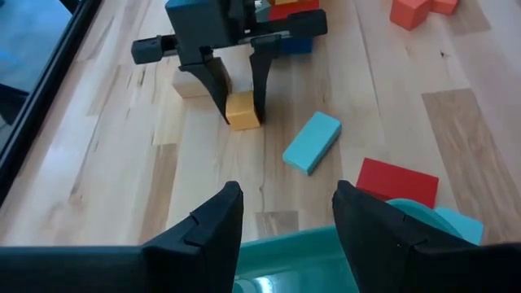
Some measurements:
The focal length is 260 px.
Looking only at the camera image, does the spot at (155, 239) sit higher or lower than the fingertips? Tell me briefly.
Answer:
In the camera image, the spot at (155, 239) appears lower than the fingertips.
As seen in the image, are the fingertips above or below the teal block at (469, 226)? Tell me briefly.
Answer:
The fingertips appear above the teal block at (469, 226) in the image.
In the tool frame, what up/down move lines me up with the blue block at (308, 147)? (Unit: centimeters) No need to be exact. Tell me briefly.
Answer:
Go 3 cm down.
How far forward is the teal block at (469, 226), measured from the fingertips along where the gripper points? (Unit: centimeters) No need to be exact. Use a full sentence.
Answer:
Looking down the gripper's axis, the fingertips are behind the teal block at (469, 226) by 5 cm.
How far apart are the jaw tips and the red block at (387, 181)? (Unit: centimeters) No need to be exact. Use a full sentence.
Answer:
From the end effector fingertips to the red block at (387, 181) it is 15 cm.
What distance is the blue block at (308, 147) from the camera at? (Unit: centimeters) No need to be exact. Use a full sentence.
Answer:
The picture puts the blue block at (308, 147) at a depth of 25 cm.
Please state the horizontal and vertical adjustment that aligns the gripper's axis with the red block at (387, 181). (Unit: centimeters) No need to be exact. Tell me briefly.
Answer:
Shift 9 cm right and 5 cm down.
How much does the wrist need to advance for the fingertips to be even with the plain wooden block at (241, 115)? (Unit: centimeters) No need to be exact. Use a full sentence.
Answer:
The approach depth from the fingertips to the plain wooden block at (241, 115) is about 17 cm.
